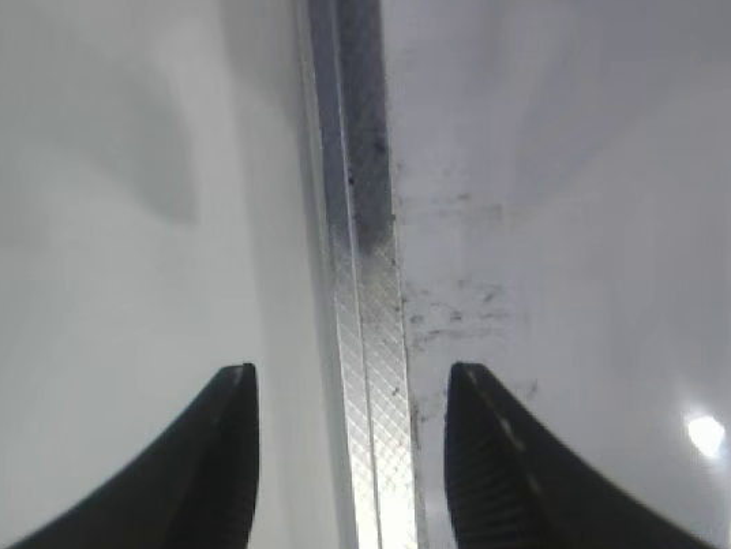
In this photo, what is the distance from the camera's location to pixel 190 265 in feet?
0.488

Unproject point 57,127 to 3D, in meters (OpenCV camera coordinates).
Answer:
(-0.063, -0.030, 0.134)

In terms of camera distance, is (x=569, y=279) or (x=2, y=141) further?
(x=569, y=279)

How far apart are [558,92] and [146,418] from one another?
0.120 meters

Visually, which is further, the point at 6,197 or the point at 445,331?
the point at 445,331

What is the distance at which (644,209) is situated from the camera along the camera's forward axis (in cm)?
16.5

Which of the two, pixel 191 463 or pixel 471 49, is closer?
pixel 191 463

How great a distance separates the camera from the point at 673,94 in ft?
0.517

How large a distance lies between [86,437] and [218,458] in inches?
3.14

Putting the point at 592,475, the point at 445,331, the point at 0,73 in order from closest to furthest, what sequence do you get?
the point at 592,475
the point at 0,73
the point at 445,331

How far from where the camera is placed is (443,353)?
16.5 cm

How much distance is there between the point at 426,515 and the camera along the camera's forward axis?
6.97 inches

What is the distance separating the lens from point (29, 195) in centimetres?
13.7

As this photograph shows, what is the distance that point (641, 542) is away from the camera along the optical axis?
0.230 feet

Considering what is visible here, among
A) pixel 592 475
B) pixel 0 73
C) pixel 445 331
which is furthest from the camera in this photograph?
pixel 445 331

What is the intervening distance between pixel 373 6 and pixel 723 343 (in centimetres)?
12.6

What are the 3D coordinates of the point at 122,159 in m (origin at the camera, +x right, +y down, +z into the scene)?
(-0.051, -0.024, 0.139)

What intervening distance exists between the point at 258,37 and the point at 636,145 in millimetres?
91

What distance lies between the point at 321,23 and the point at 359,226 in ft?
0.145

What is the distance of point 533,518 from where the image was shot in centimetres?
7.5

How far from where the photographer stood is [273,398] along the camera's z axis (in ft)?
0.535

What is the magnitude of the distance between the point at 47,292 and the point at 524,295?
0.358 ft

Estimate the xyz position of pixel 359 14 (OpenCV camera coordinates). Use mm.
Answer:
(-1, -54, 136)
